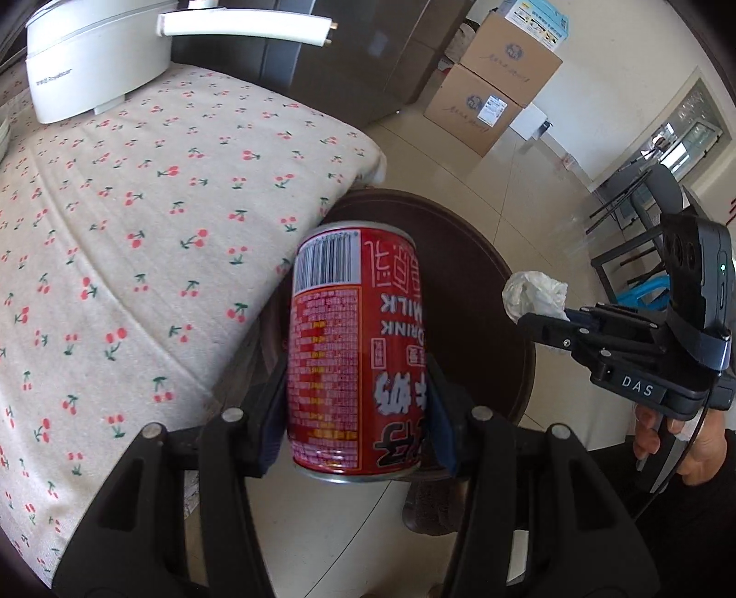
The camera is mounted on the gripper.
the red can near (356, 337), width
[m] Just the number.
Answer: 0.05
